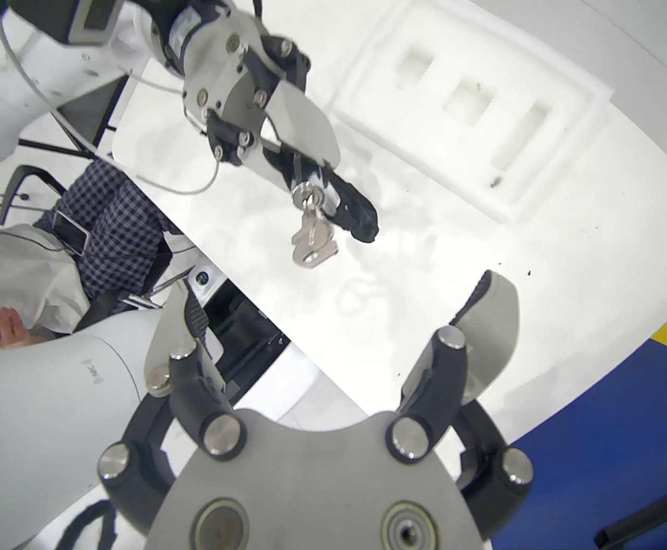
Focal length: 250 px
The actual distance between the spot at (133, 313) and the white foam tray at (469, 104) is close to 62.3 centimetres.
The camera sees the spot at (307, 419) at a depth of 121.5 centimetres.
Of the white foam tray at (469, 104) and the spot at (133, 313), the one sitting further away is the spot at (133, 313).
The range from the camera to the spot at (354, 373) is 45.5 centimetres.
